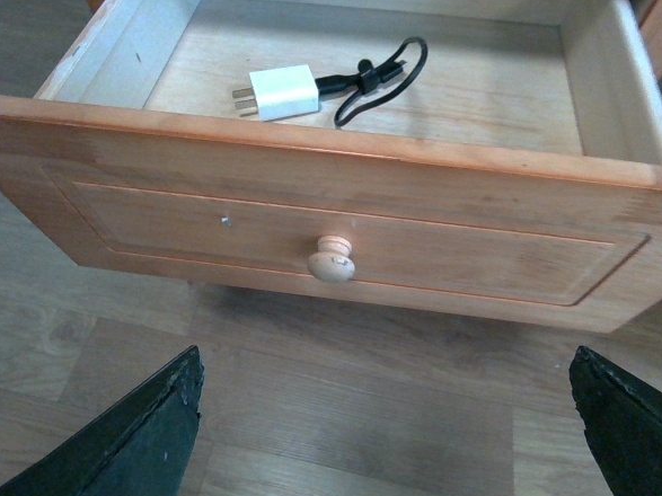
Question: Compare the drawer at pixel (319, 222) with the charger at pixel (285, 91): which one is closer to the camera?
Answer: The drawer.

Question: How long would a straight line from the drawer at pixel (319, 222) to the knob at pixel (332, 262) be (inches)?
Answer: 0.8 inches.

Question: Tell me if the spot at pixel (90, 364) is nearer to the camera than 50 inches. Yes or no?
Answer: Yes.

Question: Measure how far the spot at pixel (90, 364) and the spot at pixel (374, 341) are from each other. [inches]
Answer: 13.9 inches.

